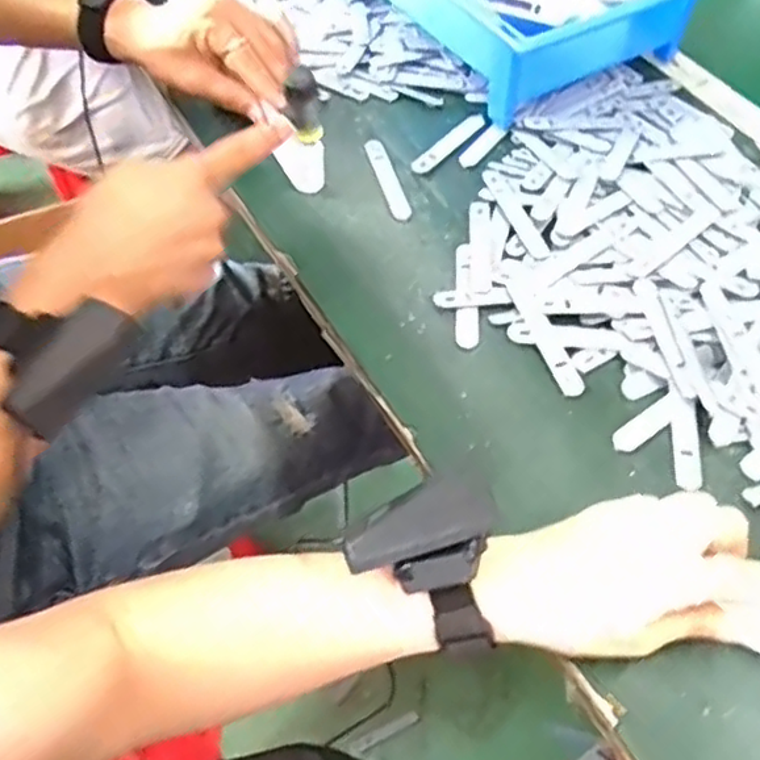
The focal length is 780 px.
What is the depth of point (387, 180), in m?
0.610
